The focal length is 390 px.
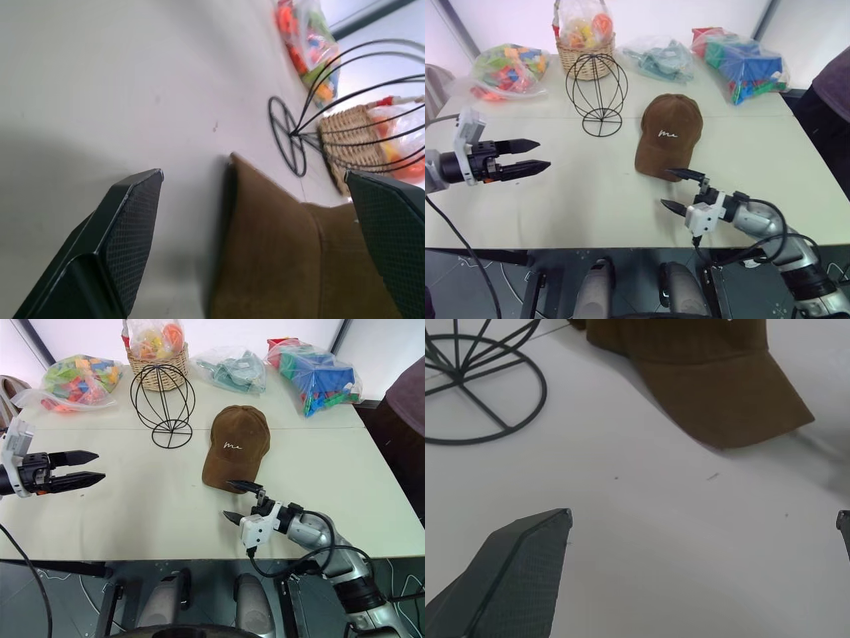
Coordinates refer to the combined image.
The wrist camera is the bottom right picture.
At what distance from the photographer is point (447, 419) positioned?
27.4 cm

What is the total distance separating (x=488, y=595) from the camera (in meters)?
0.064

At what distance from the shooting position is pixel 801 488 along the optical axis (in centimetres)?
30.4

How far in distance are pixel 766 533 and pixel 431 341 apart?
294 mm

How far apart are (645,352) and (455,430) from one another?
0.169 m

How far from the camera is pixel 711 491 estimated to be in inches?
11.12

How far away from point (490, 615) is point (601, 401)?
27.1cm

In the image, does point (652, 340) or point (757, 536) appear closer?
point (757, 536)

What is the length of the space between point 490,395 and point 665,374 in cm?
13.9

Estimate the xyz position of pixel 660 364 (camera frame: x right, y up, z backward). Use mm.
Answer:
(20, 98, -341)

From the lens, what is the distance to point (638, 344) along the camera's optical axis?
34.8 cm

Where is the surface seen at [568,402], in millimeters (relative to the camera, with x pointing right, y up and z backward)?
(-53, 58, -310)

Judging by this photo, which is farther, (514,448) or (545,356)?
(545,356)

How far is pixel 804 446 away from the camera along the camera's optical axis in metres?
0.340

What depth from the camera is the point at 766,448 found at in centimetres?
32.8

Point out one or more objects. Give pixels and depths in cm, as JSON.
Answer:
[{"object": "cap", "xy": [690, 334], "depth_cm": 34.5}]

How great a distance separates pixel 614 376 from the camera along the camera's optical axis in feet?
1.134
